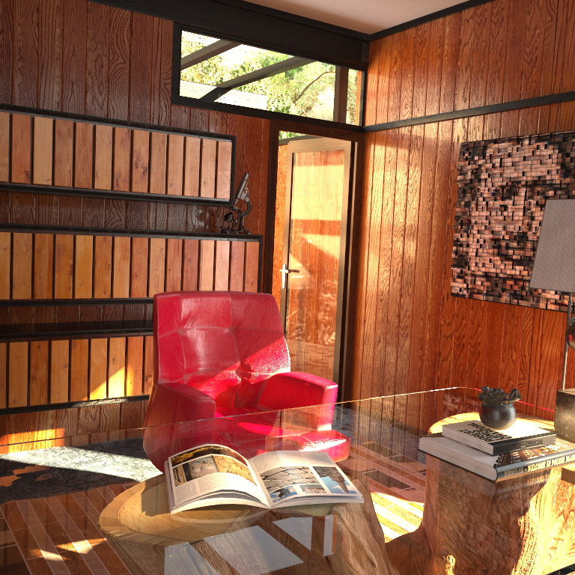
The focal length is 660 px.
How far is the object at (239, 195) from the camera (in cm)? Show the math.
Edge pixels: (244, 173), (240, 233)
True size ≈ 34.9 cm
Size in the image = sqrt((244 - 240)^2 + (233 - 173)^2) = 60 px
Distance from the camera = focal length * true size / size in the image = 660 * 34.9 / 60 = 383.9 cm
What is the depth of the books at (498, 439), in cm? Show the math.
Edge pixels: (442, 435), (554, 434)
True size ≈ 31.6 cm
Size in the image = sqrt((554 - 442)^2 + (435 - 434)^2) = 112 px
Distance from the camera = focal length * true size / size in the image = 660 * 31.6 / 112 = 186.2 cm
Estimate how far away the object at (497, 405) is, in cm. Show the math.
Edge pixels: (499, 388), (499, 429)
True size ≈ 11.7 cm
Size in the image = 429 - 388 = 41 px
Distance from the camera = focal length * true size / size in the image = 660 * 11.7 / 41 = 188.3 cm
